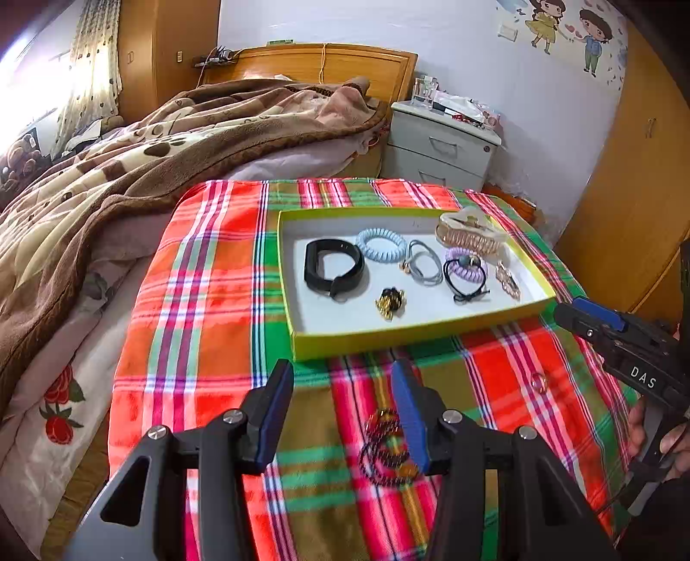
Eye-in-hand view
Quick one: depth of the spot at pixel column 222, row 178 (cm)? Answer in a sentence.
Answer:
The camera is separated from the spot at pixel column 222, row 178 by 42.8 cm.
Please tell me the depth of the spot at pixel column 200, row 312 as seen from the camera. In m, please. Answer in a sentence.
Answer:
The spot at pixel column 200, row 312 sits 0.198 m from the camera.
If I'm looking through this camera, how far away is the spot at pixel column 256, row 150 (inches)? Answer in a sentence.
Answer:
Seen from the camera, the spot at pixel column 256, row 150 lies at a depth of 18.3 in.
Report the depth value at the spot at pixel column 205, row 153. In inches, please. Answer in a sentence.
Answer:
Relative to the camera, the spot at pixel column 205, row 153 sits at a depth of 16.1 in.
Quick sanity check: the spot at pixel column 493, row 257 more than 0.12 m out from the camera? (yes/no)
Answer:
yes
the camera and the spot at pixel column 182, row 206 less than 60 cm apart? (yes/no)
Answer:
yes
